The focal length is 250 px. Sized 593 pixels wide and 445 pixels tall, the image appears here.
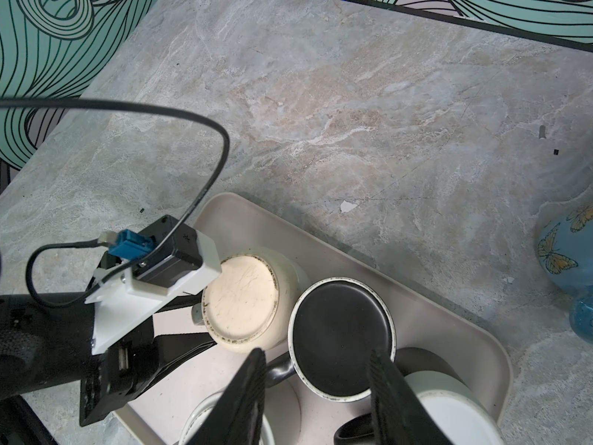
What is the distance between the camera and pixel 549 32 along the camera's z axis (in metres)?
0.32

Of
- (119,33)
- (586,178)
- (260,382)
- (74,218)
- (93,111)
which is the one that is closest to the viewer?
(260,382)

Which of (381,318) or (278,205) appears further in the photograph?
(278,205)

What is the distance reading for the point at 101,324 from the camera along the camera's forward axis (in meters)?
0.18

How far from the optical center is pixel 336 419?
9.85 inches

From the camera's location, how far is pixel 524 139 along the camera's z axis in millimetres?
279

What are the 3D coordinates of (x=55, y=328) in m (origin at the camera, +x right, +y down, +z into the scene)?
(-0.150, 0.062, 0.171)

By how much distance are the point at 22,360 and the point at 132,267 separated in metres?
0.07

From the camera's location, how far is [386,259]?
0.28 metres

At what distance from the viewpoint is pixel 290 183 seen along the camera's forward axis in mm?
341

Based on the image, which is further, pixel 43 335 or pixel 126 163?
pixel 126 163

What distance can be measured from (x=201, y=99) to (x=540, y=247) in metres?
0.50

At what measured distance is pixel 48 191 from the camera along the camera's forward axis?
45.1cm

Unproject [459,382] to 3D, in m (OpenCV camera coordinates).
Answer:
(0.115, 0.106, 0.170)

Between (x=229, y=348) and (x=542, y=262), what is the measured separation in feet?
1.01

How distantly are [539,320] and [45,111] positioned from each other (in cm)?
82.2

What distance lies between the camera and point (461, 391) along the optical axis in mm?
155

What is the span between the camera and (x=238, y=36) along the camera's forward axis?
1.483 feet

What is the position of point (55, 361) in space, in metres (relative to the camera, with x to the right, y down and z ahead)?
(-0.149, 0.080, 0.169)

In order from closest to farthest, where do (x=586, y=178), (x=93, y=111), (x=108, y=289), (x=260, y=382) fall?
(x=260, y=382) < (x=108, y=289) < (x=586, y=178) < (x=93, y=111)

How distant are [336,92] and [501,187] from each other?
0.24m

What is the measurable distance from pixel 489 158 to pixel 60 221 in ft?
2.04
